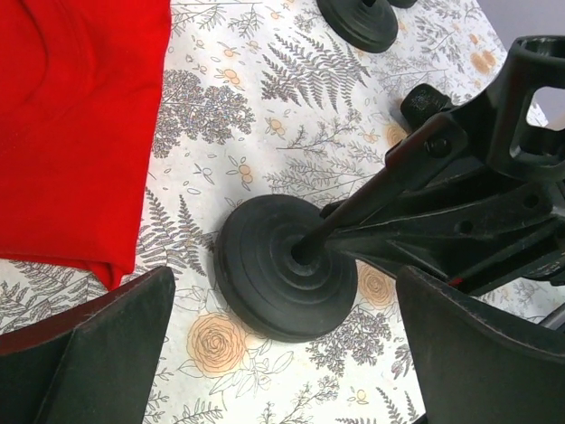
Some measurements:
how far the red shirt at x=36, y=76 from gripper fingers
Give it in inches.
8 inches.

